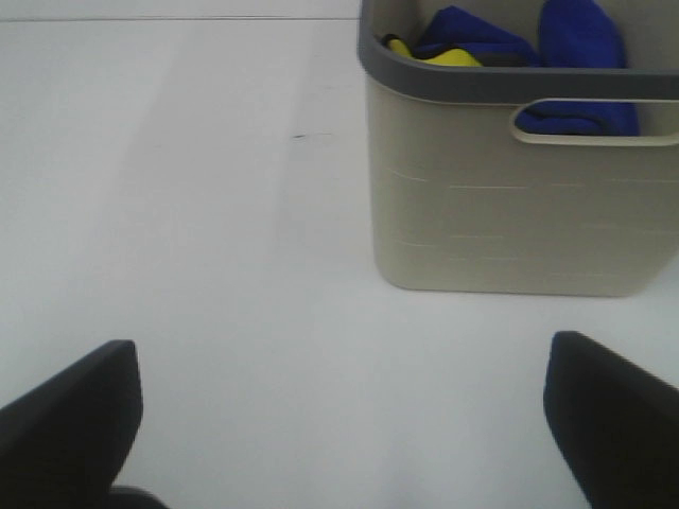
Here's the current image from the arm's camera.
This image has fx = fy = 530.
Question: Find the distance between point (105, 72) and the camera. Round it. Say it as you would aloud.
Answer: twenty-five inches

Question: closer one? point (99, 15) / point (628, 241)
Answer: point (628, 241)

Question: Which of these two is further from the camera: point (506, 280), point (528, 455)?
Answer: point (506, 280)

Question: What's the camera's distance to point (457, 257)? Round it. Say it as you would aloud.
Answer: fifteen inches

Question: how far apart point (457, 257) and point (401, 203)
Round it. Say it as you would aloud.
Answer: three inches

Question: Give the depth of point (401, 203) relative to the camera. Round it. Say it as you would aloud.
Answer: thirteen inches

